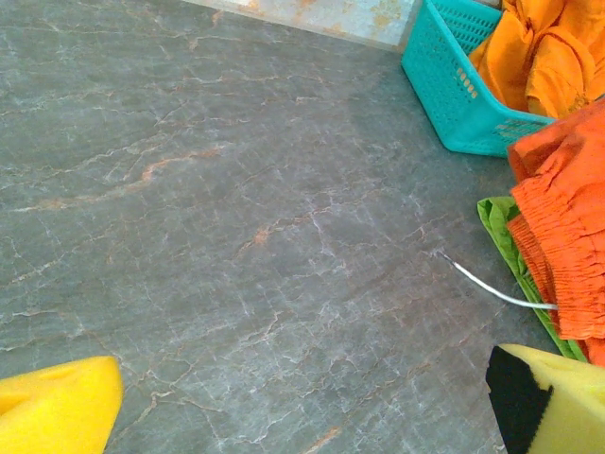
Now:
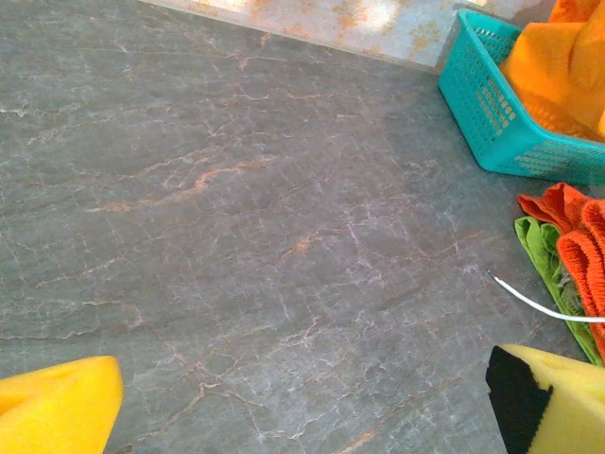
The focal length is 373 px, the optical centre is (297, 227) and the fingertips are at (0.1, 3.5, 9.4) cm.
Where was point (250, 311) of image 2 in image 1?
[206, 311]
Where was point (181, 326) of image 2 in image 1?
[128, 332]
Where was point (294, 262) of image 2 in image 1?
[253, 255]
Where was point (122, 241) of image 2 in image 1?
[59, 243]
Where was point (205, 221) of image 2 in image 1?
[154, 216]
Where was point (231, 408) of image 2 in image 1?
[187, 416]
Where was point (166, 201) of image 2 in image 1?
[109, 196]
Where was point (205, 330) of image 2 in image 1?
[156, 334]
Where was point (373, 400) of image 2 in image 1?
[340, 395]
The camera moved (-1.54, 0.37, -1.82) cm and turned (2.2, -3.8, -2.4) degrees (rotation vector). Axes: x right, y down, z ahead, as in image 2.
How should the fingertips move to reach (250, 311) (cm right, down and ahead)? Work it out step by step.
In image 1: (206, 311)
Lens distortion: small
With the camera's turn undone = (206, 311) rotated by (-2.2, 3.8, 2.4) degrees = (227, 322)
Disparity in x = 227 - 250 = -23 px
Pixels from centre = 227 - 297 = -70 px
Depth = (focal length * move right - pixels from centre * move ahead) / disparity = (373 * (-1.54) - (-70) * (-1.82)) / (-23) = (-574.42 - 127.4) / (-23) = -701.82 / (-23) = 30.5 cm
Right of the camera = (x - centre x) * depth / focal length = (250 - 297) * 30.5 / 373 = -3.8 cm
Down from the camera = (y - centre y) * depth / focal length = (311 - 227) * 30.5 / 373 = 6.9 cm
From the fingertips = (right, down, depth) - fingertips = (-3.8, 6.9, 30.5) - (0.1, 3.5, 9.4) = (-3.9, 3.4, 21.1) cm
Is that point where the fingertips would close? no
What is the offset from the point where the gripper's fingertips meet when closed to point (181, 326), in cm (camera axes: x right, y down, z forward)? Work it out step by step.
In image 1: (128, 332)
Lens distortion: small
With the camera's turn undone = (128, 332) rotated by (-2.2, 3.8, 2.4) degrees = (151, 338)
Disparity in x = 151 - 181 = -30 px
Pixels from centre = 151 - 297 = -146 px
Depth = (focal length * move right - pixels from centre * move ahead) / disparity = (373 * (-1.54) - (-146) * (-1.82)) / (-30) = (-574.42 - 265.72) / (-30) = -840.14 / (-30) = 28.0 cm
Right of the camera = (x - centre x) * depth / focal length = (181 - 297) * 28.0 / 373 = -8.7 cm
Down from the camera = (y - centre y) * depth / focal length = (326 - 227) * 28.0 / 373 = 7.4 cm
From the fingertips = (right, down, depth) - fingertips = (-8.7, 7.4, 28.0) - (0.1, 3.5, 9.4) = (-8.8, 3.9, 18.6) cm
Is that point where the fingertips would close? no
